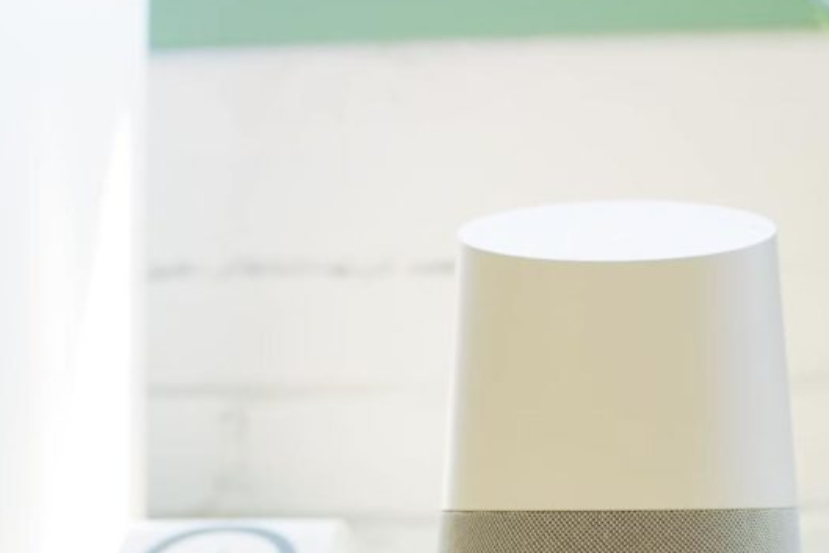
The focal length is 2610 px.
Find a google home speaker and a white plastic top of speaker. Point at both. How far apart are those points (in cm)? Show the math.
Google home speaker: at (618, 477), depth ≈ 68.9 cm
White plastic top of speaker: at (618, 362), depth ≈ 69.3 cm
Gap across the image ≈ 3.0 cm
Depth gap = 69.3 − 68.9 = 0.4 cm
Total distance = √(gap across the image² + depth gap²) = √(3.0² + 0.4²) = 3.0 cm
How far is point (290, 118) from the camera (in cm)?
115.5
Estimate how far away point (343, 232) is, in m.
1.151
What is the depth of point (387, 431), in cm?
114.7
